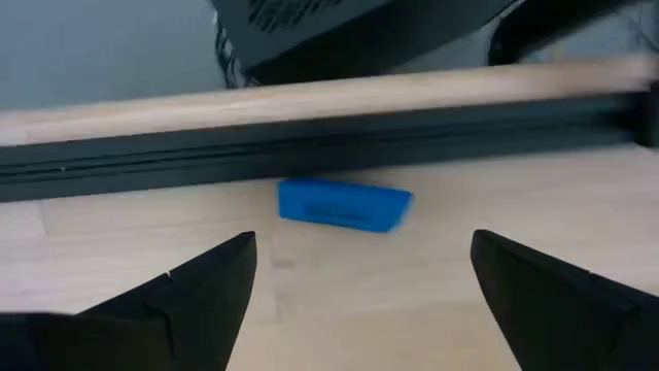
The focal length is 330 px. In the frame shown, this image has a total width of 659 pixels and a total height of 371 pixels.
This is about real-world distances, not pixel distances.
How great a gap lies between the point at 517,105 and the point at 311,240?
0.10 m

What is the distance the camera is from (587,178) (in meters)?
0.14

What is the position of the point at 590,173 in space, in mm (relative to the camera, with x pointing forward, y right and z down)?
(143, 112, -6)

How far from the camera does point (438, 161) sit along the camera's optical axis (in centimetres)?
12.4

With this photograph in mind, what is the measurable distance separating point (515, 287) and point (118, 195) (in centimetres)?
14.7

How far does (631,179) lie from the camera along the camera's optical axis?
0.470 ft

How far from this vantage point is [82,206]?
0.14 meters

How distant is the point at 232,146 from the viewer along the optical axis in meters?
0.12

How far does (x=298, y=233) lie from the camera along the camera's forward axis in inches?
5.60

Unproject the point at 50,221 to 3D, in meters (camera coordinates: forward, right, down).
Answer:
(0.139, -0.118, 0.014)

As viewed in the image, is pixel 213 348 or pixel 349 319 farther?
pixel 349 319

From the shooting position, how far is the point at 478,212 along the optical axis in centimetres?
14.3

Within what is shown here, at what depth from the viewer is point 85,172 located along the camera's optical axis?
0.12 metres

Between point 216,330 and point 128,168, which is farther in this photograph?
point 128,168

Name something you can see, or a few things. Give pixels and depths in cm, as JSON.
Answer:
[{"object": "blue eraser", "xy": [345, 204], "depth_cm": 12.8}]

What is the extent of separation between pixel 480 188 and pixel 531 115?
0.04m

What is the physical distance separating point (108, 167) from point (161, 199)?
24 millimetres

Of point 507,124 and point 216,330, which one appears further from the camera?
point 507,124
